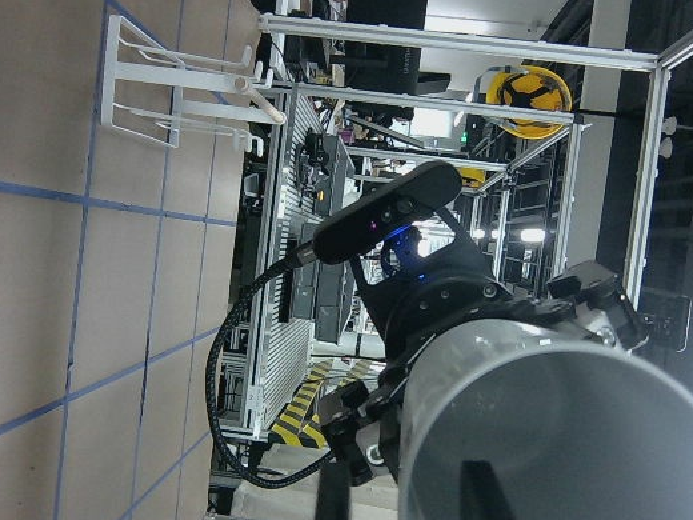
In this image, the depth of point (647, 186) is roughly 135.6 cm.
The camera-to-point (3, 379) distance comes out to 62.2 cm.
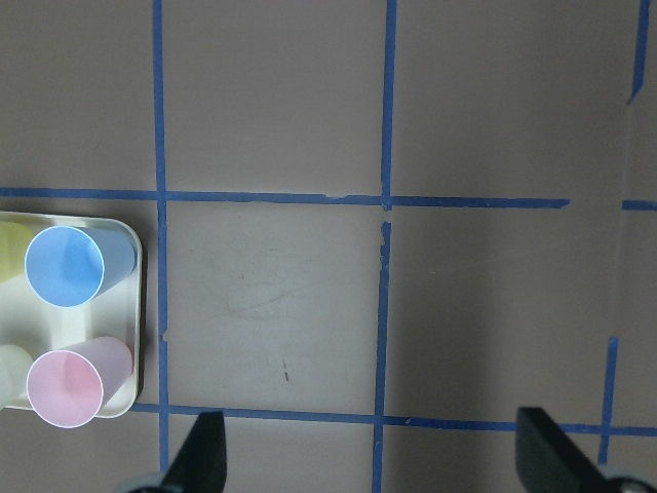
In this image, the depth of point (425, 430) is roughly 52.2 cm.
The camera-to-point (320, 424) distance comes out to 52.9 cm.
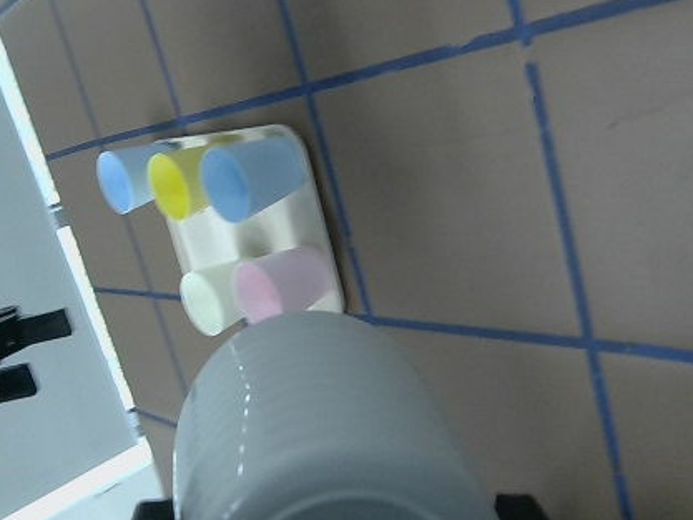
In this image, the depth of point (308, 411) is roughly 13.7 cm.
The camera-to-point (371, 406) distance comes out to 13.9 cm.
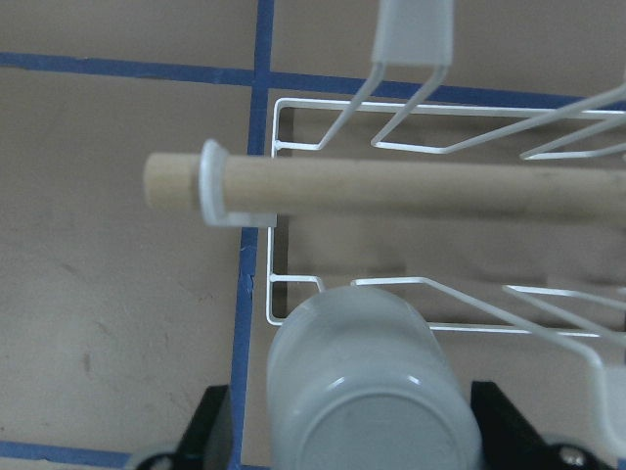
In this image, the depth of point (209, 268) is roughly 27.8 cm.
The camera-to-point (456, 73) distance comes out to 27.7 cm.
